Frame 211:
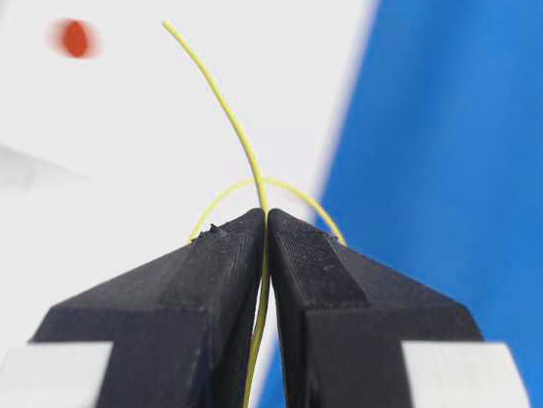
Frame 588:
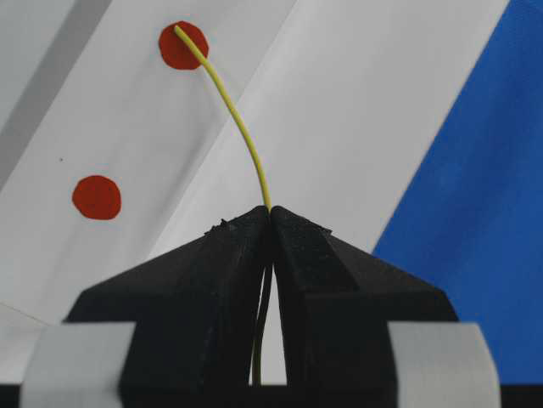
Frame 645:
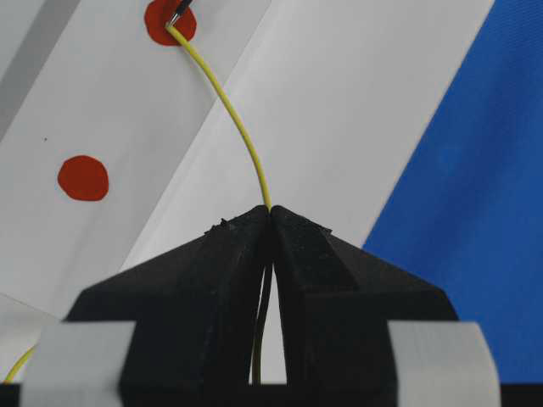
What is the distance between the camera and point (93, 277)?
approx. 18.7 centimetres
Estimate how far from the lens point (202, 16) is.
approx. 18.1 centimetres
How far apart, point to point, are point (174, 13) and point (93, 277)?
approx. 9.4 centimetres
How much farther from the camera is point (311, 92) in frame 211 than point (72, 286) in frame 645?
9.2 centimetres
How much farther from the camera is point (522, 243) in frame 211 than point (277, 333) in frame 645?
7.7 centimetres
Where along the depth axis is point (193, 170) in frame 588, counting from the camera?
approx. 19.2 centimetres
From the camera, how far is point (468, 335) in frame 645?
approx. 6.7 centimetres
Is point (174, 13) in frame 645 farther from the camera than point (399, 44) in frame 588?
no
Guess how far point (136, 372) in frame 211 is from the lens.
approx. 6.6 centimetres
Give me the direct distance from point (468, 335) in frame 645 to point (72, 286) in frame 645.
approx. 15.0 centimetres
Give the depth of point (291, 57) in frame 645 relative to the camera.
approx. 21.2 centimetres
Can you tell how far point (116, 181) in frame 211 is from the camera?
approx. 25.4 centimetres
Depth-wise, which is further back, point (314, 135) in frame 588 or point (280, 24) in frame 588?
point (314, 135) in frame 588
